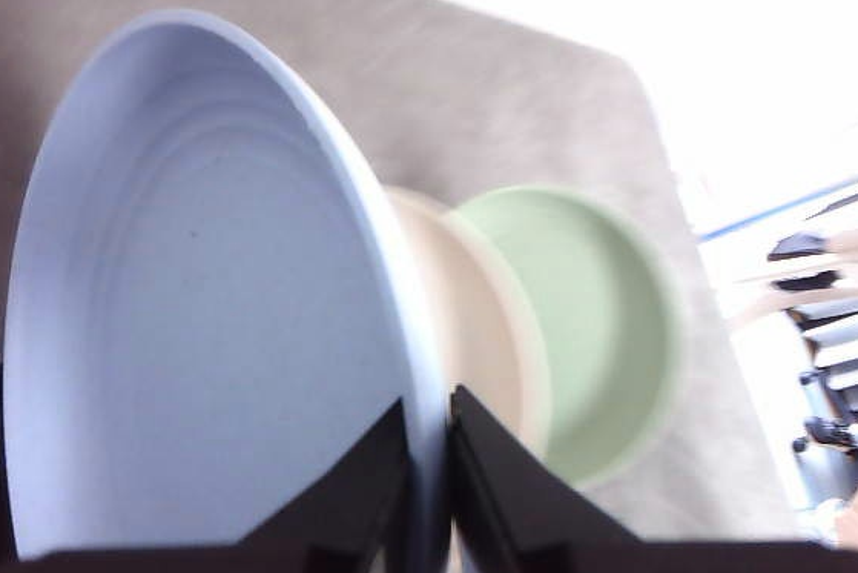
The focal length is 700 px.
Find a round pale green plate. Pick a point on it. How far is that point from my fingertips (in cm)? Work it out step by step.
Where the fingertips would meet: pixel (442, 435), depth ≈ 12.3 cm
Round pale green plate: pixel (584, 266), depth ≈ 44.5 cm
Ahead = object depth - fingertip depth = 44.5 - 12.3 = 32.2 cm
Right of the fingertips ≈ 9.3 cm
Down from the fingertips ≈ -3.1 cm
Total distance = √(ahead² + right² + down²) = √(32.2² + 9.3² + (-3.1)²) = 33.7 cm
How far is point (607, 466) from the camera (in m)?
0.426
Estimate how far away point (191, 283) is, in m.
0.197
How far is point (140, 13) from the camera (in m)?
0.465
